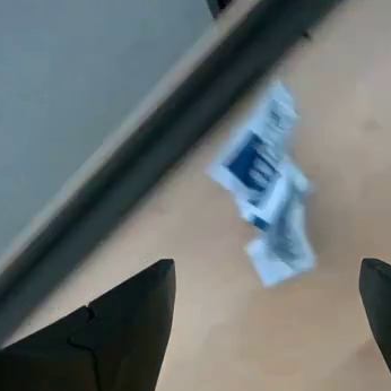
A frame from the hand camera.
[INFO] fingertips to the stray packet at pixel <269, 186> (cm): 4.4
